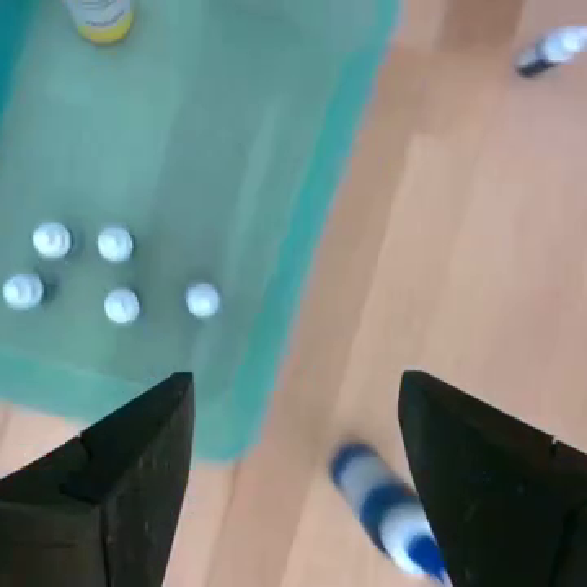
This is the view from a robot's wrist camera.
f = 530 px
How far does the arm still need to advance before the fingertips are even with the tray at pixel (199, 196) (centimetres)?
=> 22.0 cm.
How far do the fingertips need to slide left or right to match up with the tray at pixel (199, 196) (centimetres)?
=> Left by 4.2 cm.
Compute the up-down displacement of the tray at pixel (199, 196) from the gripper's pointing axis in the gripper frame. Answer in centimetres.
=> Up by 0.5 cm.
